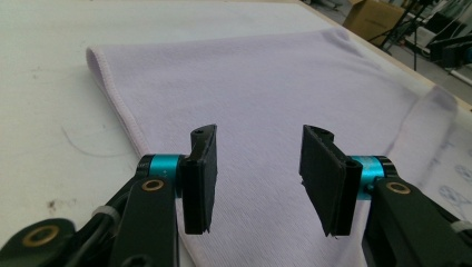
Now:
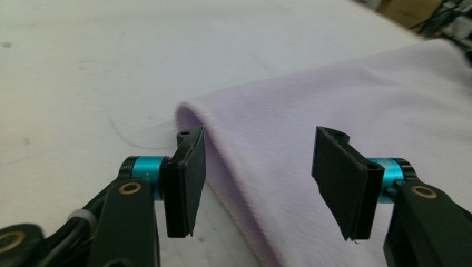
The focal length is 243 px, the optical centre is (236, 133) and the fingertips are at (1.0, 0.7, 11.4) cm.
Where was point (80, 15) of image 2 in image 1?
[38, 21]
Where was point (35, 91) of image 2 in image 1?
out of view
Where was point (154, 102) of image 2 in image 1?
[109, 111]
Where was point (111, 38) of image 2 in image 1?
[70, 46]
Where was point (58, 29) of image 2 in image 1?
[12, 36]
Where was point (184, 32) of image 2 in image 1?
[145, 41]
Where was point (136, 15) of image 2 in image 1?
[97, 22]
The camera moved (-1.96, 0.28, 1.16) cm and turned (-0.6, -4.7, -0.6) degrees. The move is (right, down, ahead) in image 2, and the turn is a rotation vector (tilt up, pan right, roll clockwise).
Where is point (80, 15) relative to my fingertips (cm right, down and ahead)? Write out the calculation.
Match in image 1: (38, 21)
Lens distortion: small, but the parallax is too slight for a reliable depth
Estimated depth ≈ 22.7 cm
Right of the camera ≈ -14.7 cm
Down from the camera ≈ -11.3 cm
From the fingertips = (right, down, depth) − fingertips = (-14.7, -11.3, 22.7) − (1.0, 0.7, 11.4) = (-15.7, -12.0, 11.3) cm
Is that point where the fingertips would close? no
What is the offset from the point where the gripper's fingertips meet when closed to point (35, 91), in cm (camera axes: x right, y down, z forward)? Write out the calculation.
Match in image 1: out of view, so can't triangulate
Estimated depth ≈ 15.5 cm
Right of the camera ≈ -13.0 cm
Down from the camera ≈ -2.7 cm
From the fingertips = (right, down, depth) − fingertips = (-13.0, -2.7, 15.5) − (1.0, 0.7, 11.4) = (-14.0, -3.4, 4.1) cm
Is that point where the fingertips would close? no
